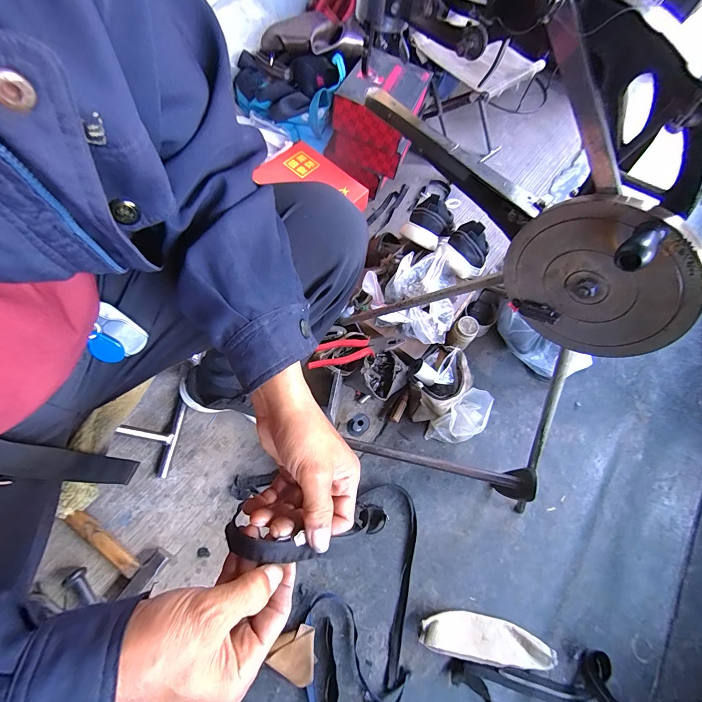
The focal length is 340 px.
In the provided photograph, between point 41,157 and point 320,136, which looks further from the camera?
point 320,136

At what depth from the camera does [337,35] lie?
2.401 ft

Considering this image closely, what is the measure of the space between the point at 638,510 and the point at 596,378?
0.878 ft

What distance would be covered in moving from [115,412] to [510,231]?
0.52 m

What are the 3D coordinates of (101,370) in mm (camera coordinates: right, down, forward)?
(-263, 20, 360)

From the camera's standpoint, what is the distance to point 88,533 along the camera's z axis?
0.56 m

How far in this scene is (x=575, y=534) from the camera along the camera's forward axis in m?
0.64

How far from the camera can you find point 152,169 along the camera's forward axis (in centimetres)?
21.4

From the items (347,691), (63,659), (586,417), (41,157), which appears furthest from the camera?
(586,417)

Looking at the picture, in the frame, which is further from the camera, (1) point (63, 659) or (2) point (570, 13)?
(2) point (570, 13)

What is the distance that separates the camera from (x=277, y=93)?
2.379 feet

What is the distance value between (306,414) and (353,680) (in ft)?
1.74

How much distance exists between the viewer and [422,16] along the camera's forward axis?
1.042 ft

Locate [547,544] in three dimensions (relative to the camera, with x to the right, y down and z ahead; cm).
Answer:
(36.5, 35.8, 63.3)

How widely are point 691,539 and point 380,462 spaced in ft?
1.95

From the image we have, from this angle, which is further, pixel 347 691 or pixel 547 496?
pixel 547 496

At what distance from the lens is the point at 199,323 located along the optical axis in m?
0.30

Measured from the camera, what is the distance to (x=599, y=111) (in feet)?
0.88

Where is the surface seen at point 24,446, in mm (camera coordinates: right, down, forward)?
(-292, 86, 305)

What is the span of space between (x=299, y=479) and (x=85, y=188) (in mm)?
222

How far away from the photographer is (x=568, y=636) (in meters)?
0.58

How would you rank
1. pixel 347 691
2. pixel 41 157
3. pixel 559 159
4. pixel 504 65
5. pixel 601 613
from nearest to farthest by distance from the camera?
1. pixel 41 157
2. pixel 347 691
3. pixel 601 613
4. pixel 504 65
5. pixel 559 159

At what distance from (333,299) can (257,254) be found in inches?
4.71
